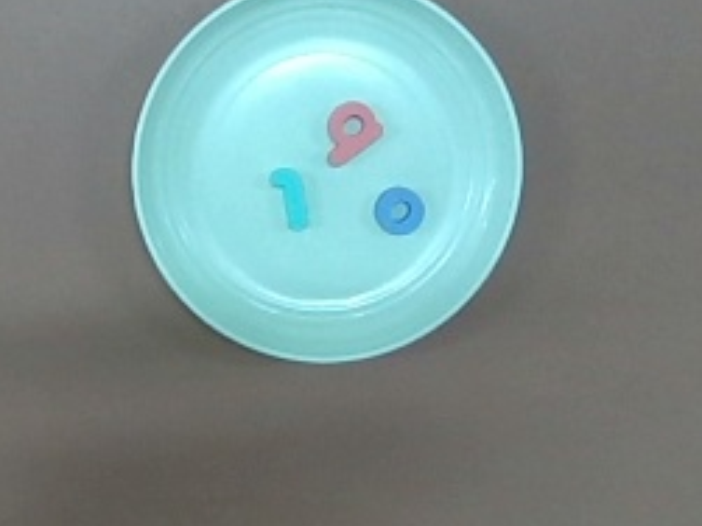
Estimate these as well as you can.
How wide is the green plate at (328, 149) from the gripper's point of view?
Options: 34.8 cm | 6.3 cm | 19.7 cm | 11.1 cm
19.7 cm
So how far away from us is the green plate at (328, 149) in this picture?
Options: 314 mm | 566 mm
566 mm
